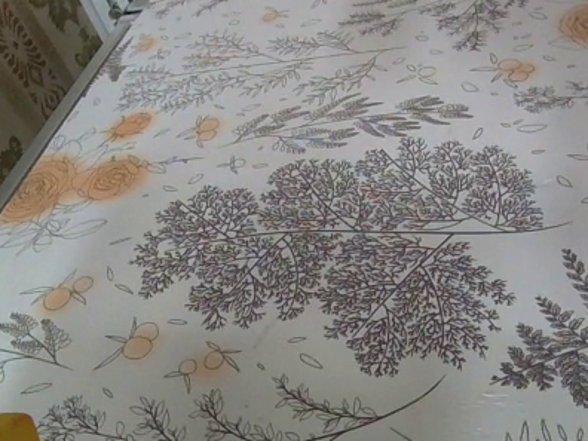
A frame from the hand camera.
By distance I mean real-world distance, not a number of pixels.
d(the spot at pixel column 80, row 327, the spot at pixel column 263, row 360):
75 mm
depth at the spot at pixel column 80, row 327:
217 mm
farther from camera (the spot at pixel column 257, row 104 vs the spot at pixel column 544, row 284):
the spot at pixel column 257, row 104
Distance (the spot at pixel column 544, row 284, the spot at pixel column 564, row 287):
6 mm
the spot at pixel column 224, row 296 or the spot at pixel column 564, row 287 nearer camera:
the spot at pixel column 564, row 287
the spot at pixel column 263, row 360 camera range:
189 mm
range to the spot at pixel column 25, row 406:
200 mm
